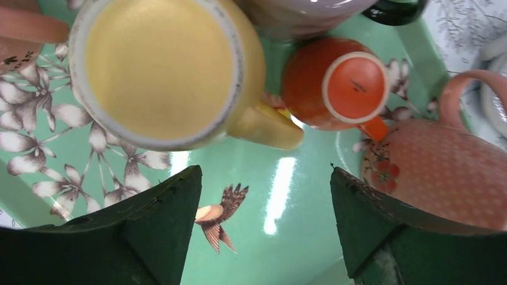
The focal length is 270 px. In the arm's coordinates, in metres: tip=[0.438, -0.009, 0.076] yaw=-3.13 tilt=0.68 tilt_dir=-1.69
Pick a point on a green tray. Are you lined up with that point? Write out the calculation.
Green tray: pixel (67, 157)
Spot straight below the gripper: (257, 146)
Offset right in the picture ≈ -0.138 m
Offset up in the picture ≈ -0.006 m
Picture right, in the arm's axes = (cos(yaw), sin(yaw)) = (cos(-3.13), sin(-3.13)) = (-1.000, -0.012)
Picture up, in the arm's axes = (-sin(yaw), cos(yaw)) = (0.012, -1.000)
Move = offset right × picture right + offset up × picture up = -0.138 × (-1.000, -0.012) + (-0.006) × (0.012, -1.000) = (0.138, 0.008) m
Goal = tip + move = (0.438, -0.009) + (0.138, 0.008) = (0.576, -0.001) m
Distance to move = √(0.138² + 0.008²) = 0.138 m
Lined up (within 0.02 m)? 0.138 ≥ 0.02, so no
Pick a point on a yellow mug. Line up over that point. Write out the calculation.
Yellow mug: pixel (167, 63)
Spot straight below the gripper: (257, 146)
Offset right in the picture ≈ -0.036 m
Offset up in the picture ≈ 0.054 m
Picture right, in the arm's axes = (cos(yaw), sin(yaw)) = (cos(-3.13), sin(-3.13)) = (-1.000, -0.012)
Picture up, in the arm's axes = (-sin(yaw), cos(yaw)) = (0.012, -1.000)
Move = offset right × picture right + offset up × picture up = -0.036 × (-1.000, -0.012) + 0.054 × (0.012, -1.000) = (0.037, -0.054) m
Goal = tip + move = (0.438, -0.009) + (0.037, -0.054) = (0.475, -0.063) m
Distance to move = √(0.037² + (-0.054)²) = 0.065 m
Lined up to begin with (within 0.02 m)? 0.065 ≥ 0.02, so no
